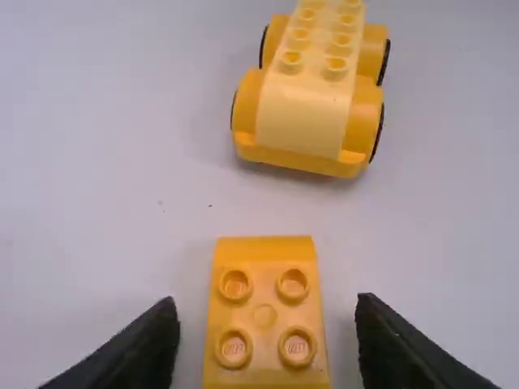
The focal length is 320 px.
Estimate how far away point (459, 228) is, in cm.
12.5
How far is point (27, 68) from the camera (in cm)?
18.4
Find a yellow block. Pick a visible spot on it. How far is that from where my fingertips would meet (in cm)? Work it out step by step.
Where the fingertips would meet: pixel (268, 312), depth: about 9.5 cm
Yellow block: pixel (265, 340), depth: about 8.2 cm
Ahead = object depth - fingertip depth = 8.2 - 9.5 = -1.3 cm
Right of the fingertips: about -0.1 cm
Down from the fingertips: about 0.3 cm
Total distance = sqrt(ahead^2 + right^2 + down^2) = sqrt((-1.3)^2 + (-0.1)^2 + 0.3^2) = 1.3 cm
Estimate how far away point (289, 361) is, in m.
0.077
